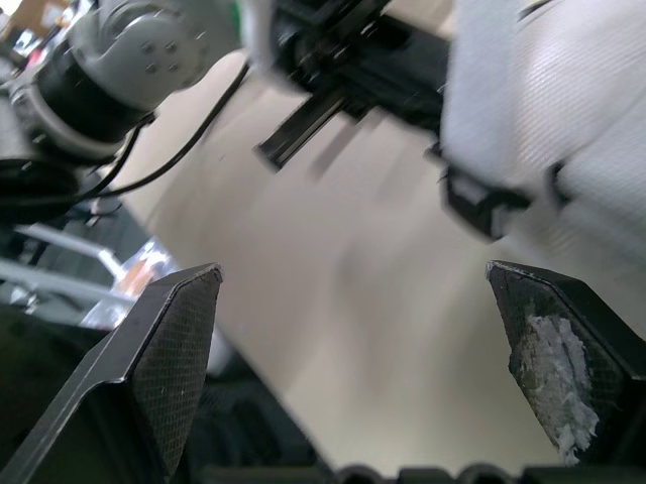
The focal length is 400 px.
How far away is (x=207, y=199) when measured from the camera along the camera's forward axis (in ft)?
0.907

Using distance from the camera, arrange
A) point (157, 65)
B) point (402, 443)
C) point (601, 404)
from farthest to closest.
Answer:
point (157, 65) → point (402, 443) → point (601, 404)

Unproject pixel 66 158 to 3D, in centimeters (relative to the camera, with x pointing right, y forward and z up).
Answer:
(-15.6, 23.4, 5.2)

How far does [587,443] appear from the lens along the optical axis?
0.066 meters

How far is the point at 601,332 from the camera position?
0.065 metres

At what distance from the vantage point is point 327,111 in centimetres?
15.5

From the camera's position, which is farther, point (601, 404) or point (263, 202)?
point (263, 202)

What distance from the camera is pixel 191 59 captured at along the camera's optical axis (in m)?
0.193

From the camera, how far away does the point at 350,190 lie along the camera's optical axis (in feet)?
0.658

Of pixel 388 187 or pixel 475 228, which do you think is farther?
pixel 388 187

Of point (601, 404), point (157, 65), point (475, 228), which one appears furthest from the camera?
point (157, 65)

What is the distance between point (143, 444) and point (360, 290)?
0.122 m

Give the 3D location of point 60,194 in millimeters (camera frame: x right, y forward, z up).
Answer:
(-173, 254, 33)

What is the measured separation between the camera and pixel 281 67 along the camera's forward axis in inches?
6.20

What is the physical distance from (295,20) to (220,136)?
6.85 inches

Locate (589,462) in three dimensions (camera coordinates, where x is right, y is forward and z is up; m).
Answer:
(0.045, 0.066, -0.037)

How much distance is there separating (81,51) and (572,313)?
23.0cm

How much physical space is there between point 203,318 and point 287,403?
101 mm

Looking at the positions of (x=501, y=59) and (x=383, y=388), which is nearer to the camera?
(x=501, y=59)

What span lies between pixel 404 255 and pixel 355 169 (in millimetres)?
58

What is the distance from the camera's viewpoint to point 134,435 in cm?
6.3

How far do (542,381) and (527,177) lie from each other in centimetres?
4.3

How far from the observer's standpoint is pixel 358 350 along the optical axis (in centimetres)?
16.6
